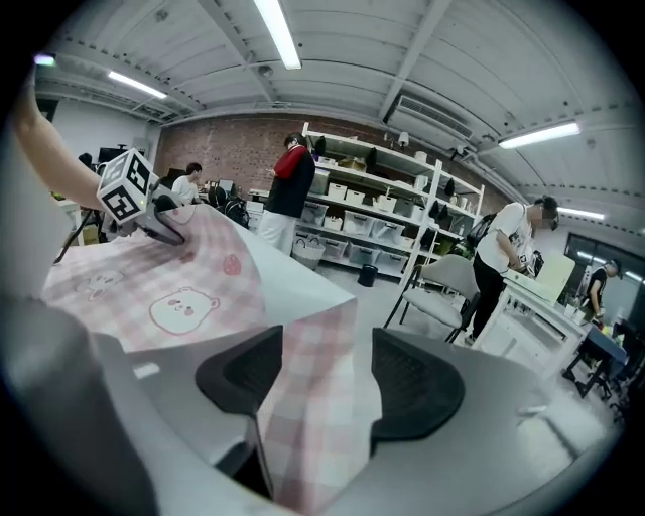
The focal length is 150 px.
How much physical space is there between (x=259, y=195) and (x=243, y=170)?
896mm

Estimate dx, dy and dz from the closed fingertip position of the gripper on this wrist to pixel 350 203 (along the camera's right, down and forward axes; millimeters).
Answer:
(340, -741, 1894)

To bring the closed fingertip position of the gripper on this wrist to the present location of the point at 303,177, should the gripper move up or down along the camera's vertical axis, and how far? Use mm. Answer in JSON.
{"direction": "up", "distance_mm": 782}

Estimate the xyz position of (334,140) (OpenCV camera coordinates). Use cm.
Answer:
(11.2, -153.5, 178.5)

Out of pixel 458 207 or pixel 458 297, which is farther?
pixel 458 297

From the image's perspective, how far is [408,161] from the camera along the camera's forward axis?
5.916 ft

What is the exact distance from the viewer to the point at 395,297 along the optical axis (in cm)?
185.7

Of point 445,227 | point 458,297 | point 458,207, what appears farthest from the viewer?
point 445,227

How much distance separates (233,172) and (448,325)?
145.27 inches

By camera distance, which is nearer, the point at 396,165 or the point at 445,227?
the point at 396,165

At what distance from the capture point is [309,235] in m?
2.121

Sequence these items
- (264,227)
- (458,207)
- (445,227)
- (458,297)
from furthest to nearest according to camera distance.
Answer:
(445,227), (458,297), (458,207), (264,227)

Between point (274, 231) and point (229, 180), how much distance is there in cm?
186.4

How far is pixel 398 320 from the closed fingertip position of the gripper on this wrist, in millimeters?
1627

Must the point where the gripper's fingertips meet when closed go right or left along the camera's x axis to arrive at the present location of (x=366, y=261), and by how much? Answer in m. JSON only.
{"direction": "right", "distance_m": 0.591}

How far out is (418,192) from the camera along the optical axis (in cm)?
186.1

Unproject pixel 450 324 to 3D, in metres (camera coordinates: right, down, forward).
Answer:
(0.736, 0.417, 0.694)

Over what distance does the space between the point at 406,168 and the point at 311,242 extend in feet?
6.279

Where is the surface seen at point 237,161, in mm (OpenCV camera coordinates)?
(-1715, -1776, 2432)

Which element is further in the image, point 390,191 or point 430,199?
point 390,191

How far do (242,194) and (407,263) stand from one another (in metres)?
3.169

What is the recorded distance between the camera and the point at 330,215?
242.2cm

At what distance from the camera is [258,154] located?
2.387 meters

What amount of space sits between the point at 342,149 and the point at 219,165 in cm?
246.1

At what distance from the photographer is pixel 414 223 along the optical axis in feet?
6.542

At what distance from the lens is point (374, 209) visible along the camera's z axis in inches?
78.31

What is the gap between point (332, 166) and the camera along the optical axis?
1879 millimetres
